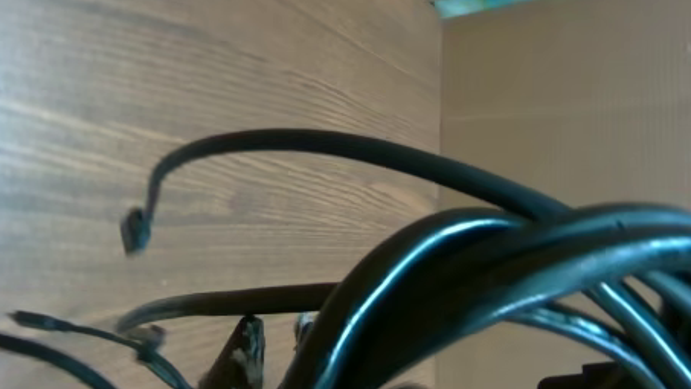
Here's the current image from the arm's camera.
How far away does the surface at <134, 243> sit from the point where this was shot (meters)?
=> Approximately 0.438 meters
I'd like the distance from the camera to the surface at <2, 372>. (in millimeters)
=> Approximately 345 millimeters
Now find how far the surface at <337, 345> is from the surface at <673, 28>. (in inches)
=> Approximately 36.1 inches
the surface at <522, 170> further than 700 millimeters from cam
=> Yep
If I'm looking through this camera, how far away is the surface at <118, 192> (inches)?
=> Approximately 16.6 inches
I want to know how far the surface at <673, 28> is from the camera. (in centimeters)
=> Approximately 79.7 centimeters
